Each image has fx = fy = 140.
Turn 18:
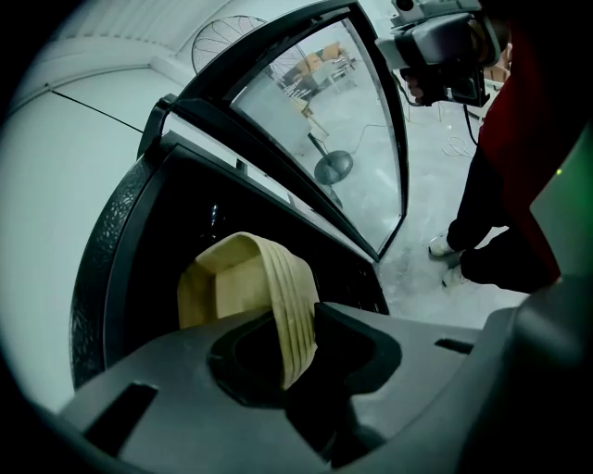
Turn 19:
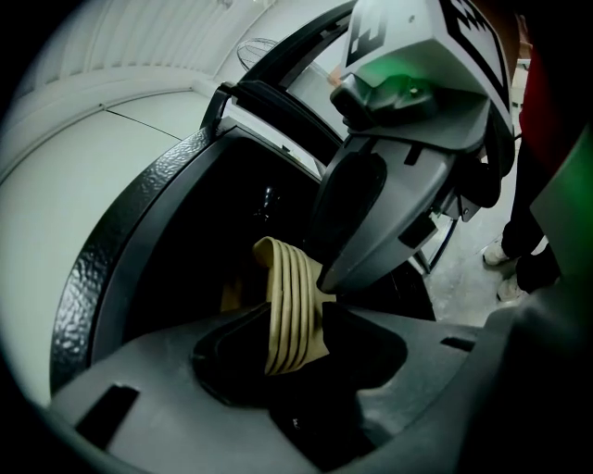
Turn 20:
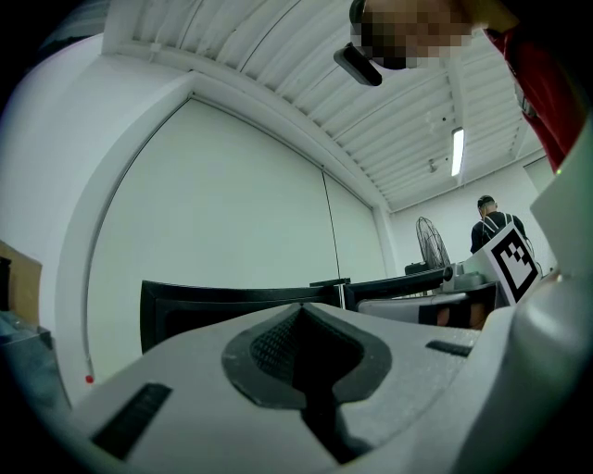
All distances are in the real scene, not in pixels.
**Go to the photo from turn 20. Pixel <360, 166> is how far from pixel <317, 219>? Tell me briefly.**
Approximately 67.3 in.

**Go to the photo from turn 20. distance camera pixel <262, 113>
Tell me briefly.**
Roughly 45.5 in.

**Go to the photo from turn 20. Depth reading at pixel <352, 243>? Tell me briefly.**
Roughly 70.3 in.

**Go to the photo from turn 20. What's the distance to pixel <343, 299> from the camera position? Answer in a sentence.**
It's 11.4 in away.

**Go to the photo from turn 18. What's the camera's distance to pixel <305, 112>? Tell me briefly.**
About 6.6 in from the camera.

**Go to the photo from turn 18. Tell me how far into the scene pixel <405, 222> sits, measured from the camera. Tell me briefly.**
Close to 32.2 in.

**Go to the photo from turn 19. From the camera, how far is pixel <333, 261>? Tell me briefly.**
Close to 3.3 in.

